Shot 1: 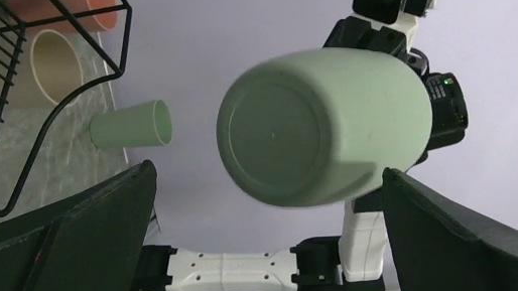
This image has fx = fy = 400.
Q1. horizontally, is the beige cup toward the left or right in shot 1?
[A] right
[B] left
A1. B

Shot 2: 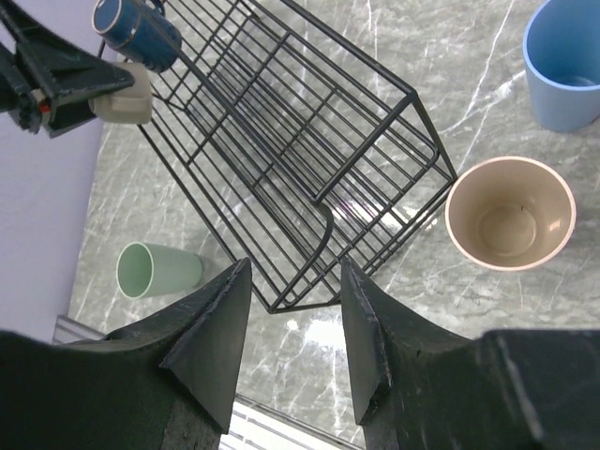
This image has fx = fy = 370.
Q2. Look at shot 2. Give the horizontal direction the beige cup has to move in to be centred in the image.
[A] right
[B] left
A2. B

